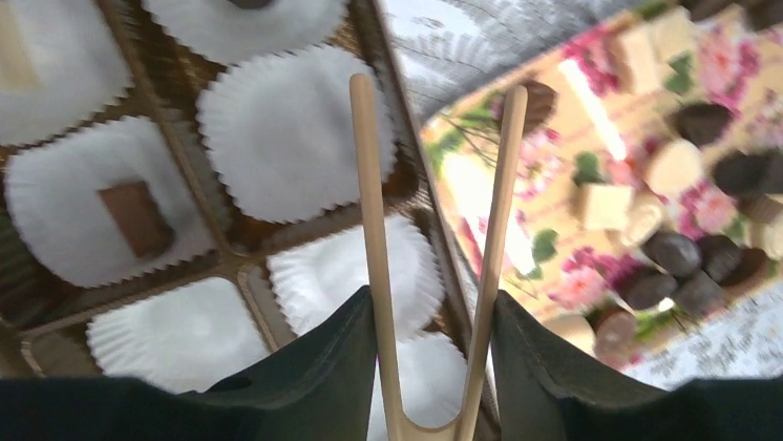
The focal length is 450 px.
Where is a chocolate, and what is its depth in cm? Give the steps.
Location: (127, 198)
Edges: (120, 185), (158, 255)
Size in pixels = sqrt((158 - 120)**2 + (255 - 185)**2) = 80 px
True size ~ 3.6 cm
Depth = focal length * true size / size in pixels = 450 * 3.6 / 80 = 20.2 cm
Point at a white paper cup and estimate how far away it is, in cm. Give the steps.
Location: (275, 106)
Edges: (278, 54), (306, 219)
Size in pixels = sqrt((306 - 278)**2 + (219 - 54)**2) = 167 px
True size ~ 7.7 cm
Depth = focal length * true size / size in pixels = 450 * 7.7 / 167 = 20.7 cm
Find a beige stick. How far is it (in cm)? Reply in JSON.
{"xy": [516, 99], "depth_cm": 12.1}
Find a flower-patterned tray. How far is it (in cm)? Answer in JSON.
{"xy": [745, 72], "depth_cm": 27.5}
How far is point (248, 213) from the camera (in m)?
0.22
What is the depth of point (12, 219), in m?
0.21
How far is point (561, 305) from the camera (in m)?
0.30
